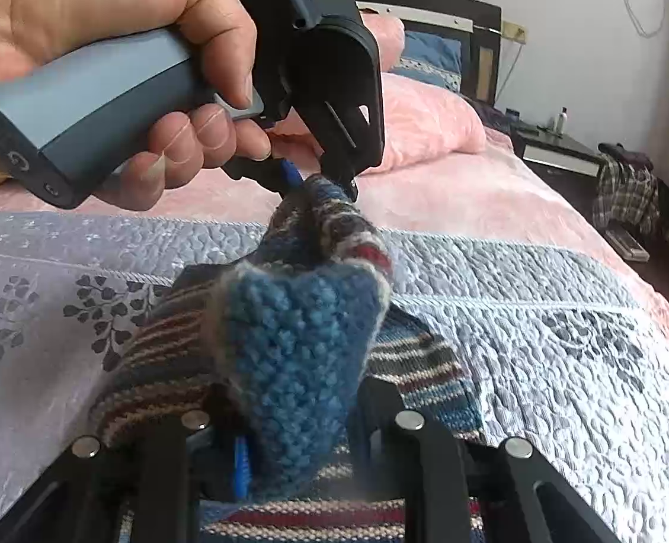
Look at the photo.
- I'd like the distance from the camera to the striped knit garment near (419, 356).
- 302 millimetres.
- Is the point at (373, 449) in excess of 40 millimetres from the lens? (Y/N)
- Y.
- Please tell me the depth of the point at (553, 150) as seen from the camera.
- 1321 millimetres.
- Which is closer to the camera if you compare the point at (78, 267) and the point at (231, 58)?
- The point at (231, 58).
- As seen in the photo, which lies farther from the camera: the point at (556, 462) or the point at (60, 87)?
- The point at (556, 462).
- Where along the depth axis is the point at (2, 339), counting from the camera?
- 265 millimetres.
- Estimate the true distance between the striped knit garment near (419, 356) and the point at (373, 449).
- 237 millimetres.
